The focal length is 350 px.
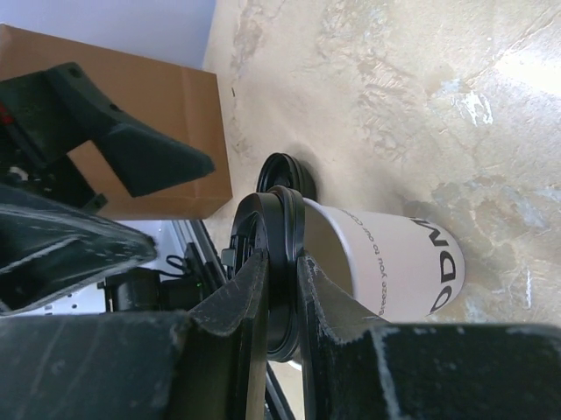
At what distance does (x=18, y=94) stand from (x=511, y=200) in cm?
29.1

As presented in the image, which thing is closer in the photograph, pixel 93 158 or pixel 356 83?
pixel 356 83

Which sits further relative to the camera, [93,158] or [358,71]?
[93,158]

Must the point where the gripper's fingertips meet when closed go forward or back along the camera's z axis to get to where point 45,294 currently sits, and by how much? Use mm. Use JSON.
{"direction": "forward", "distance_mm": 19}

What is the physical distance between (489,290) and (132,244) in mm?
199

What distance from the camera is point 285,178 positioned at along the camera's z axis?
14.15 inches

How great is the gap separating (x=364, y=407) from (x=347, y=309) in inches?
1.68

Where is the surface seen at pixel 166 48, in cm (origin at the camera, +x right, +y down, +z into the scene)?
(-20.5, -28.2, 57.7)

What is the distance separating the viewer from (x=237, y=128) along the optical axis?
1.583ft

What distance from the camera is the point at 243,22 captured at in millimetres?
466

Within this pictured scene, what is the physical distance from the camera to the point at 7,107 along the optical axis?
0.191 meters

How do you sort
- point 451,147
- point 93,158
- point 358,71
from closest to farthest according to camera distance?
point 451,147 < point 358,71 < point 93,158

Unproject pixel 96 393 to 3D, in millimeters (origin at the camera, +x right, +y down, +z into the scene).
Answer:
(-16, 15, 29)

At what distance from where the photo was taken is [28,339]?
3.2 centimetres

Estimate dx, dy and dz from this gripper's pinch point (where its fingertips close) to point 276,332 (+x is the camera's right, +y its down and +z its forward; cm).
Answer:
(-0.3, 3.1, -0.6)

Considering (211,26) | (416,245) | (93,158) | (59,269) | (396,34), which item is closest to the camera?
(59,269)

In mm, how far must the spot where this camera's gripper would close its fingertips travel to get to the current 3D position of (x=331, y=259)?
27

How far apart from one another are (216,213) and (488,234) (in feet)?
1.369

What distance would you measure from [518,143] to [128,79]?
1.523ft

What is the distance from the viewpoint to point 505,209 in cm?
19.6

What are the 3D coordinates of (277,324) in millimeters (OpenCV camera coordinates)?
(-4, 45, 142)

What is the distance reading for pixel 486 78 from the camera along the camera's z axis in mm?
203

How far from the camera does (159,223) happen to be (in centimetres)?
80.8

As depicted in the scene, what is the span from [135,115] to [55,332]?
1.583ft

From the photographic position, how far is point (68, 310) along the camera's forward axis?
0.446m

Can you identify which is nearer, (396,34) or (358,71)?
(396,34)

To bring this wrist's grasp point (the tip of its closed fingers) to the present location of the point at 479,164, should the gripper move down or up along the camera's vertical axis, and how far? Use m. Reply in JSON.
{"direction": "up", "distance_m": 0.049}
